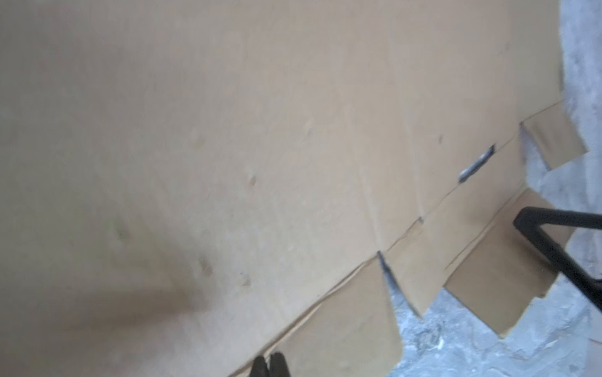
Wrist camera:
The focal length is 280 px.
**Depth reading at pixel x=247, y=240? I need it in inches. Format: JSON**
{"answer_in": 5.0}

**Please tell me the depth of pixel x=149, y=333 as seen from the camera. I need it in inches. Format: JSON**
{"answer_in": 4.1}

**Between pixel x=247, y=240 and pixel x=355, y=158, how far is it? I need it in inches. Format: JSON**
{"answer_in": 3.0}

**Tell me the distance between pixel x=149, y=333 and pixel x=390, y=189. I need it in inches. Format: JSON**
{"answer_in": 5.9}

**I want to know how far pixel x=383, y=231 is from the camera. I need it in inches. Format: JSON**
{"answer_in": 7.2}

